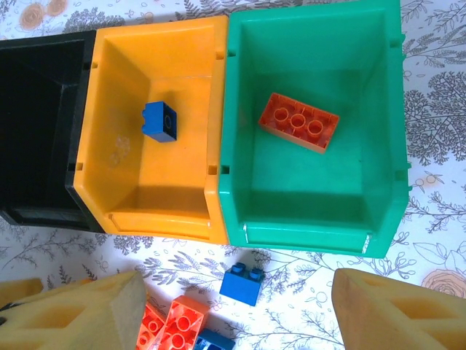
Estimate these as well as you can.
To line up with the blue brick at pixel <161, 120>, should the gripper sidestep left or right?
Answer: left
For reaching the red brick at pixel <298, 122>, does the yellow bin at pixel <175, 66> go up or down in the picture?
Answer: down
in the image, relative to the red brick at pixel <298, 122>, is the blue brick at pixel <161, 120> left or right?
Answer: left
in this photo, which way does the red brick at pixel <298, 122> have to slide to end up at the yellow bin at pixel <175, 66>: right or left?
Answer: left
For the gripper to move toward the green bin at pixel <378, 109>, is the correct image-space direction up or down?
Answer: up
